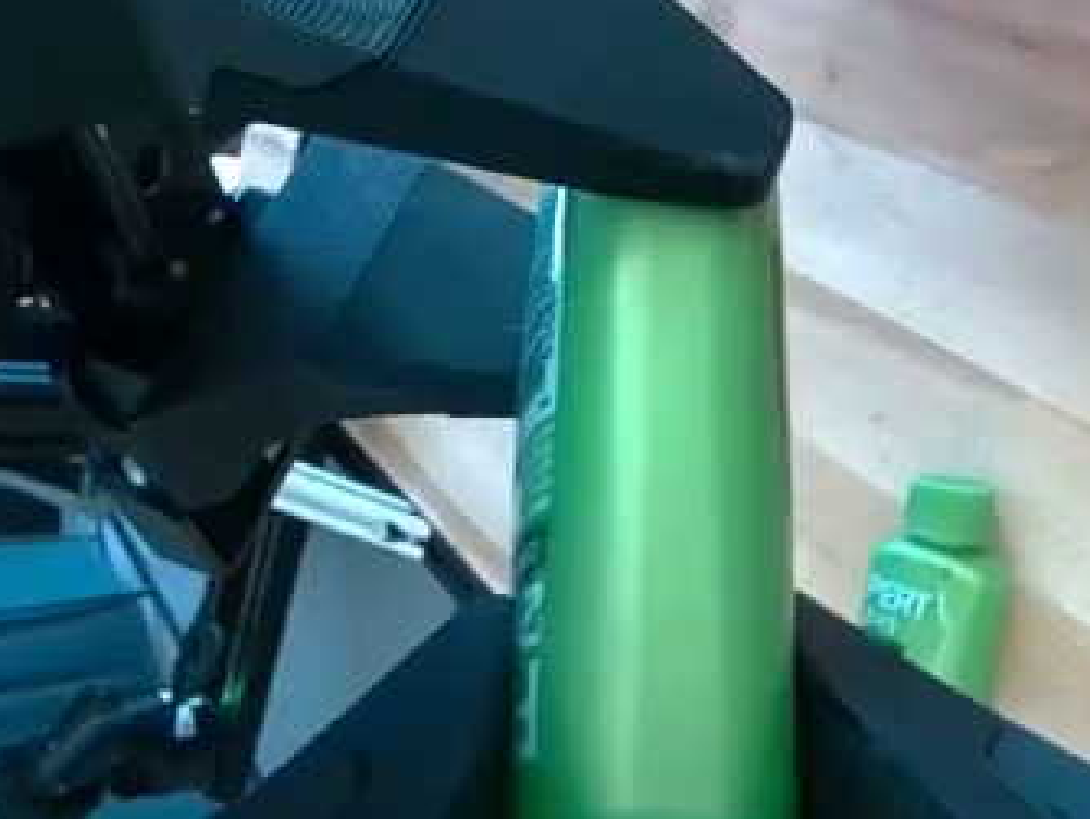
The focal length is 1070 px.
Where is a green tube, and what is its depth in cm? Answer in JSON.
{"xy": [654, 817], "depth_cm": 7.8}
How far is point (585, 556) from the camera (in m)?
0.087
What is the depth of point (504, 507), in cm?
47.8
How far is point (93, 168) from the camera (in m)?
0.127
